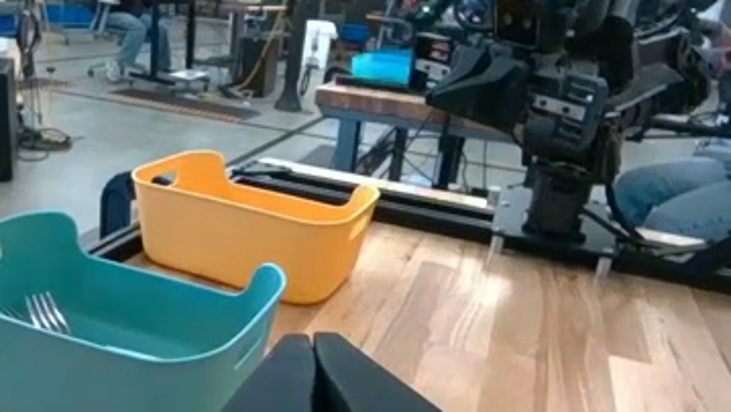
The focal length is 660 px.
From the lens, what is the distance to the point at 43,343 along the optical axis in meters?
0.296

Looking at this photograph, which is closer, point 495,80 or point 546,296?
point 495,80

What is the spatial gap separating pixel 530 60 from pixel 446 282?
20.5 cm

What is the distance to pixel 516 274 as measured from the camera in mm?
677

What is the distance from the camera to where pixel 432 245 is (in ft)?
2.366

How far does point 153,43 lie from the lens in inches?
215.71

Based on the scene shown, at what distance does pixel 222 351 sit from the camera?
1.008 ft

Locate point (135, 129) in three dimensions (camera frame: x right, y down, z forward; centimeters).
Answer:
(-168.5, -56.0, 466.8)

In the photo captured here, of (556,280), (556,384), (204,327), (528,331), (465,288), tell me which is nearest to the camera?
(204,327)

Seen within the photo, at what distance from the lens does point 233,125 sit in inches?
188.05

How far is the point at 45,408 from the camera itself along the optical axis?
12.53 inches

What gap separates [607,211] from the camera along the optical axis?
788 mm

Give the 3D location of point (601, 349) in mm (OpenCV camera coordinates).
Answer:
(182, 114, 548)

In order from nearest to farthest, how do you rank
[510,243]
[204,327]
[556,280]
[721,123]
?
[204,327], [556,280], [510,243], [721,123]

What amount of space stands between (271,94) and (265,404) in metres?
5.594

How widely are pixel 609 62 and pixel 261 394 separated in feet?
2.125

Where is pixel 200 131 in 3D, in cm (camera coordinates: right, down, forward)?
(-117.4, -52.4, 458.8)

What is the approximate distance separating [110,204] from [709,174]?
5.707ft

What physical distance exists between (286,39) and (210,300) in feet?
16.878

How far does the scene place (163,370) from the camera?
0.289 metres

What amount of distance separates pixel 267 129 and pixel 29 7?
1.934 m

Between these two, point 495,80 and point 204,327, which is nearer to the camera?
point 204,327

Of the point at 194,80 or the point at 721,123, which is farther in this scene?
the point at 194,80
